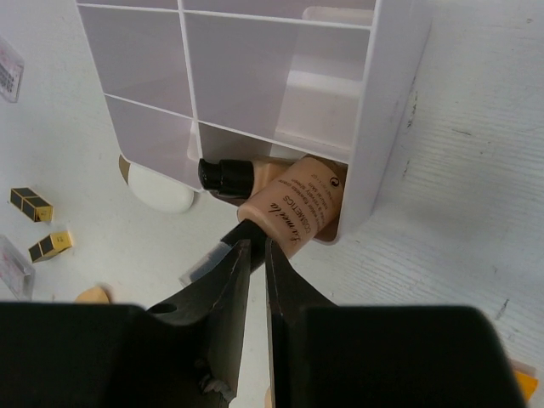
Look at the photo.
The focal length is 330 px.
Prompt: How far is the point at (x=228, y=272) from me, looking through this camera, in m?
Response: I'd estimate 0.102 meters.

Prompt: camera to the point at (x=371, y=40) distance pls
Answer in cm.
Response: About 11.9 centimeters from the camera.

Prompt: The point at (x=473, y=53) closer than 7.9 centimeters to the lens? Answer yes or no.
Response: No

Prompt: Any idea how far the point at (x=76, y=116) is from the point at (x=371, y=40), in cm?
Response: Around 41.3 centimeters, point to point.

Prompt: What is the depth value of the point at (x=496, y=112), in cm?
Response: Roughly 19.3 centimeters.

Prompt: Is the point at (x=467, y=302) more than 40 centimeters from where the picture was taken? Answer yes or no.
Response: No

